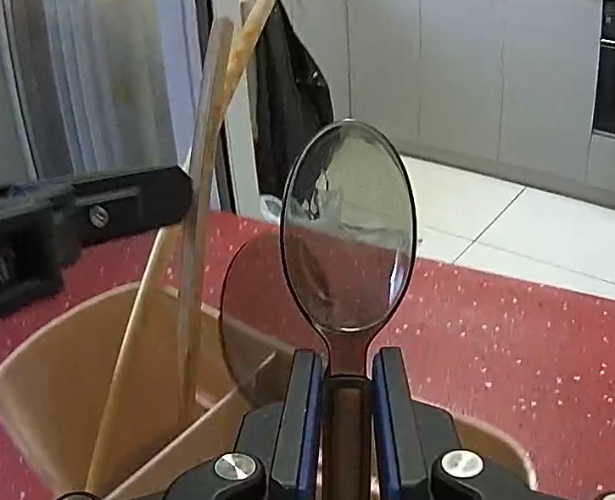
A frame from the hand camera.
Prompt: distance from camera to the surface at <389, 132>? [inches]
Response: 82.8 in

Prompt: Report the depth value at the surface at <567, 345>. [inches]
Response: 12.7 in

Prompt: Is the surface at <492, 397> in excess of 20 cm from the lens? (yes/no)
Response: Yes

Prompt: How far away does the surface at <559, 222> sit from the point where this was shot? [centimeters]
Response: 156.7 cm

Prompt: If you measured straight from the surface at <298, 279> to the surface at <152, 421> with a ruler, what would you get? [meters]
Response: 0.086 m

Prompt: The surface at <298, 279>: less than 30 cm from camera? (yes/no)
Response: Yes

